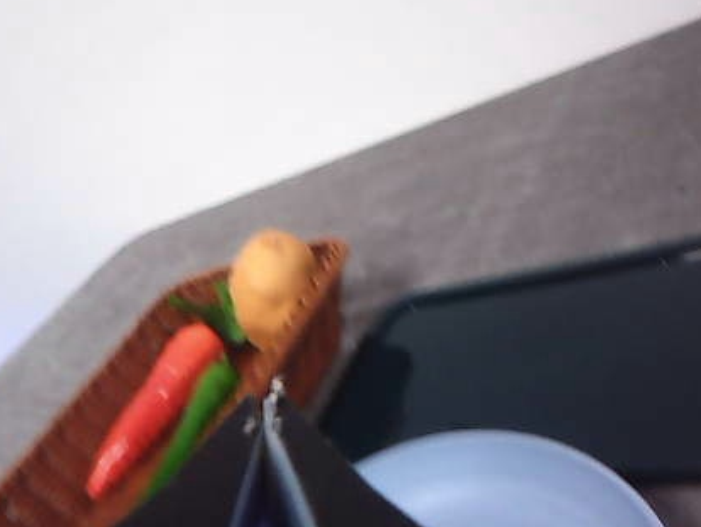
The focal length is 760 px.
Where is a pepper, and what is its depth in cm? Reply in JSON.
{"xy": [158, 402], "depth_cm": 52.9}
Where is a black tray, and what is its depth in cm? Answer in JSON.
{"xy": [647, 360], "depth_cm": 35.9}
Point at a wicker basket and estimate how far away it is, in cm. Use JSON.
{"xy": [41, 515], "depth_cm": 49.8}
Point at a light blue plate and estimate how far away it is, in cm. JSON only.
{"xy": [512, 499], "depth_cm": 33.6}
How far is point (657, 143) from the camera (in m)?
0.521
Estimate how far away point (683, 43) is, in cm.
62.9
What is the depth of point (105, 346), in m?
0.807
